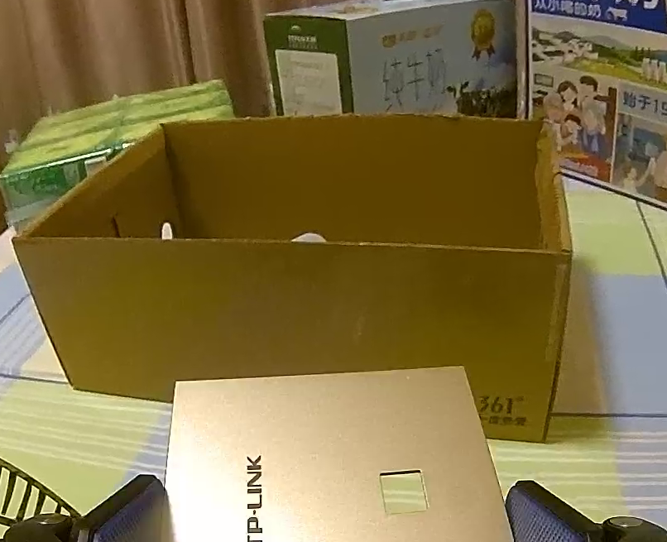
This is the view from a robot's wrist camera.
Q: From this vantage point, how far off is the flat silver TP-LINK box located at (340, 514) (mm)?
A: The depth is 130 mm.
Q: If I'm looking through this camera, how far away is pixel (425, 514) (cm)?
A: 13.0 cm or so.
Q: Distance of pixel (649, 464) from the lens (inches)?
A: Roughly 12.4 in.
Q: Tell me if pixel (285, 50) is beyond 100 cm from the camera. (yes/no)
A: No
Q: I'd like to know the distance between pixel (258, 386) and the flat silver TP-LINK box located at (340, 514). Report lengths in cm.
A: 4.2 cm or so.
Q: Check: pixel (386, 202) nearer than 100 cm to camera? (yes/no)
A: Yes
